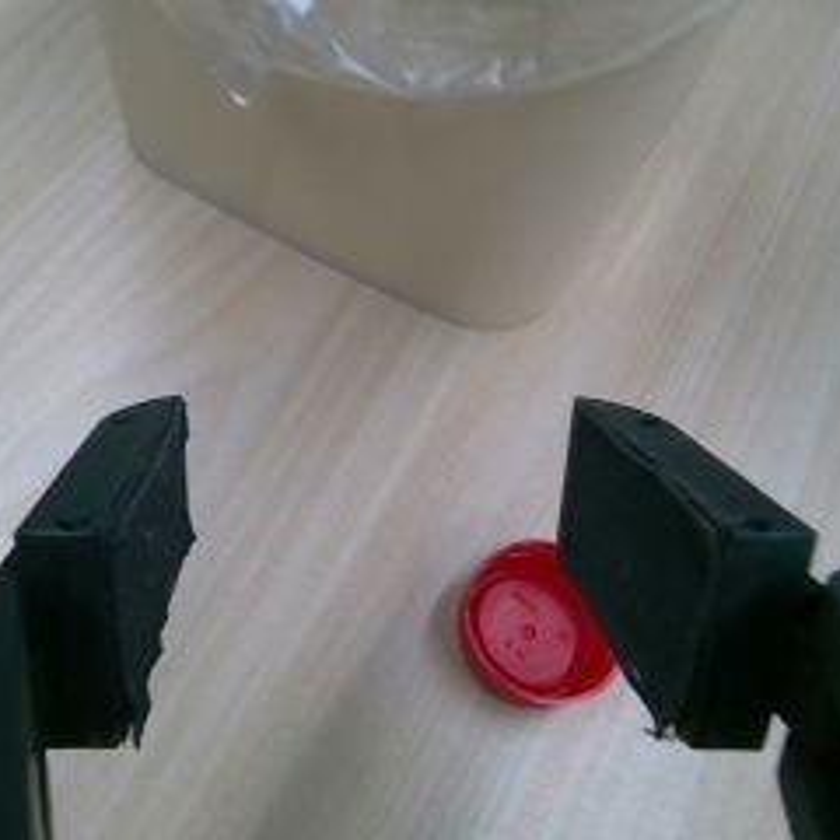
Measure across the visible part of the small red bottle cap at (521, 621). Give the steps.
Physical size ≈ 3.2 cm
Edges: (487, 556), (563, 702)
Size in the image = sqrt((563 - 487)^2 + (702 - 556)^2) = 165 px
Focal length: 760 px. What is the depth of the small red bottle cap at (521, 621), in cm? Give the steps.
Distance from the camera = focal length * physical size / size in the image = 760 * 3.2 / 165 = 14.7 cm
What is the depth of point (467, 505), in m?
0.177
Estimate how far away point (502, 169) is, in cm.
15.5
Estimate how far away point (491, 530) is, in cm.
17.4
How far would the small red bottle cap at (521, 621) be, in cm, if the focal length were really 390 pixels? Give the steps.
Distance from the camera = focal length * physical size / size in the image = 390 * 3.2 / 165 = 7.6 cm
